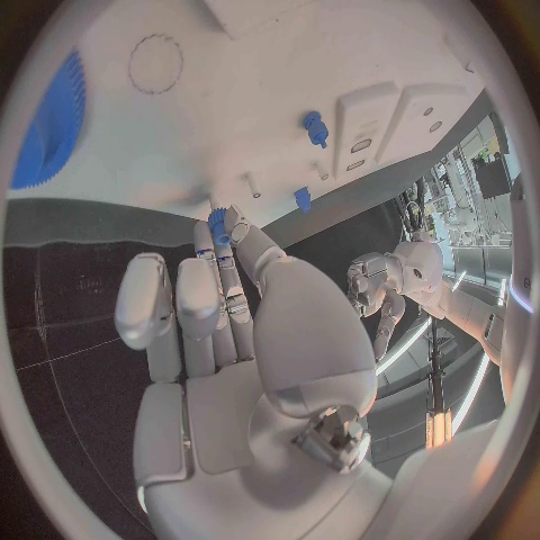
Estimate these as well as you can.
Point (243, 111) appears at a camera distance of 6.9 cm.
The real-world distance between point (215, 119) and point (240, 199) is approximately 9.9 cm.
Along the camera's viewing axis, point (212, 171) is 10.6 cm out.
Depth comparison of point (240, 199) and point (171, 201): the farther is point (240, 199).
